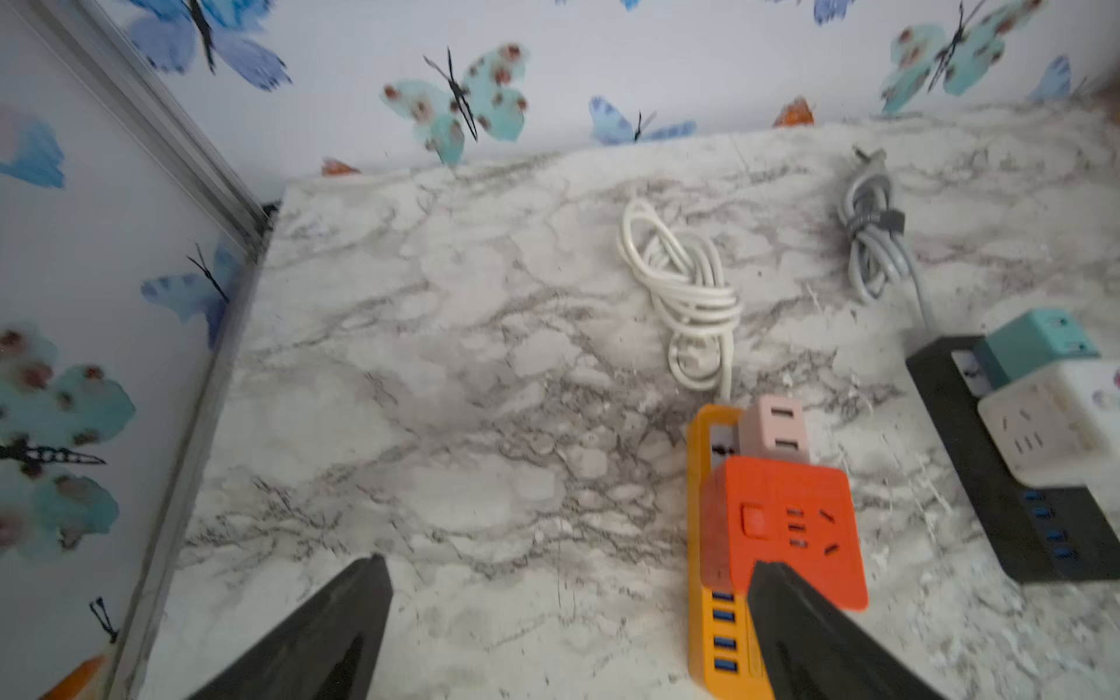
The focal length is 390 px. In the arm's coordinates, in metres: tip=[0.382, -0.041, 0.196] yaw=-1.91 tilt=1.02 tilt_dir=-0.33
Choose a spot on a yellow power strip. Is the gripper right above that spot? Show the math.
Yellow power strip: pixel (725, 657)
Spot straight below the gripper: (571, 602)
Error right in the image ≈ 0.085 m
Error up in the image ≈ -0.026 m
Image right, in the arm's axes = (cos(yaw), sin(yaw)) = (cos(-1.91), sin(-1.91)) = (-0.333, -0.943)
Image up, in the arm's axes = (-sin(yaw), cos(yaw)) = (0.943, -0.333)
Move = error right · image right + error up · image up = 0.085 · (-0.333, -0.943) + (-0.026) · (0.943, -0.333) = (-0.053, -0.071) m
New position = tip + move = (0.382, -0.041) + (-0.053, -0.071) = (0.329, -0.112) m
Length of the move = √((-0.053)² + (-0.071)²) = 0.089 m
Lined up (within 0.02 m)? 0.089 ≥ 0.02, so no
